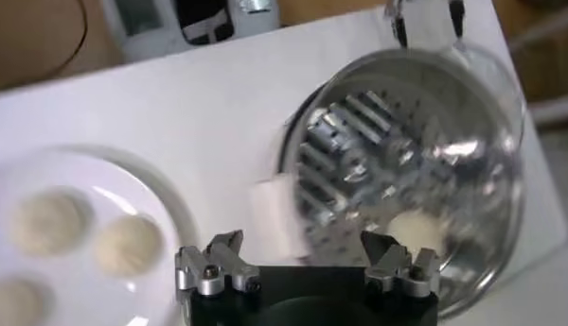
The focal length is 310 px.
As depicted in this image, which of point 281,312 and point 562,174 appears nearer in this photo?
point 281,312

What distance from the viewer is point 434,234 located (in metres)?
0.373

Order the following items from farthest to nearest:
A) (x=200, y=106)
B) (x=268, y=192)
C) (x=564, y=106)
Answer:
(x=564, y=106), (x=200, y=106), (x=268, y=192)

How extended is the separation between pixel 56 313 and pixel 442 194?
54.6cm

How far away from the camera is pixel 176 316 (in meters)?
0.459

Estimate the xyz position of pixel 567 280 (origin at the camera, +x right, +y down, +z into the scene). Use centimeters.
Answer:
(55.2, 22.8, 59.7)

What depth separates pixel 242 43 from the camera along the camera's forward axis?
0.527 meters

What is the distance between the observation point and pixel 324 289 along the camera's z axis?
5.81 inches

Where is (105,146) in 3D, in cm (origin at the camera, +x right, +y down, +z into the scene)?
(-25.8, -2.3, 45.5)

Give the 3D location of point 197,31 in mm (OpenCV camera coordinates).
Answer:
(-280, -424, 1017)

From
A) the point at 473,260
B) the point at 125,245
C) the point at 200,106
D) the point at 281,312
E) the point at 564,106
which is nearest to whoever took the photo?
the point at 281,312

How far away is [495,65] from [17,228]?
0.908 meters

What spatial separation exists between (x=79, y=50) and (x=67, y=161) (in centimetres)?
93.2

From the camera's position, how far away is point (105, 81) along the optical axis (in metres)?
0.464

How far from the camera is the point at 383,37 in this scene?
1.988 ft

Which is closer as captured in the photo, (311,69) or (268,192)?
(268,192)

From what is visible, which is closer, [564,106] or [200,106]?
[200,106]

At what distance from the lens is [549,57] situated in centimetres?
159.6

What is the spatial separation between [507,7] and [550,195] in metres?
1.576

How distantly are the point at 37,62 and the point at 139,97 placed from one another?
0.956 meters

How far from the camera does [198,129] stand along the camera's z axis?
493 mm

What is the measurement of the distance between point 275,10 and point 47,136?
92.9 centimetres

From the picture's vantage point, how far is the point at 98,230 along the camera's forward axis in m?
0.438
